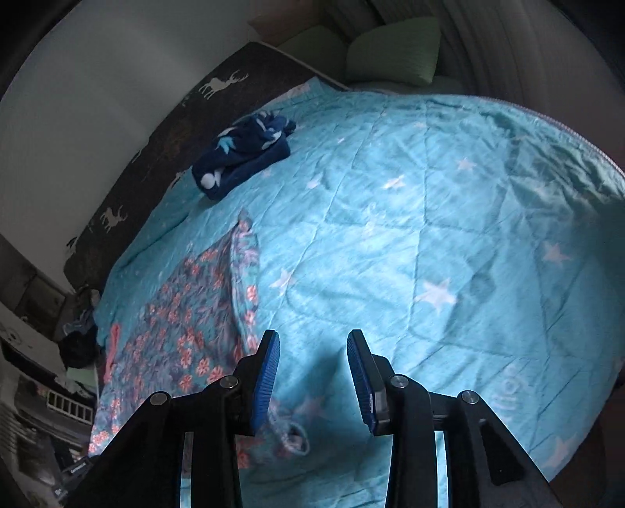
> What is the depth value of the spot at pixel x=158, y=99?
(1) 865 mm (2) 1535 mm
1
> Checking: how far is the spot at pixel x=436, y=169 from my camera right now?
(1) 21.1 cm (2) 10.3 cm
1
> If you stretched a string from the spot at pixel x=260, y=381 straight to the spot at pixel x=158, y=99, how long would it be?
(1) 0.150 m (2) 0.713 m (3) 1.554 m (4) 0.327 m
3
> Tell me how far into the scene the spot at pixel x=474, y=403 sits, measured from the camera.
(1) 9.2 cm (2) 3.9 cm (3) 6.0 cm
3
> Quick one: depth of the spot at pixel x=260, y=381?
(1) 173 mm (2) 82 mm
2
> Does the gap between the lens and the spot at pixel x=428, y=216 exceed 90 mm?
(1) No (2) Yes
2
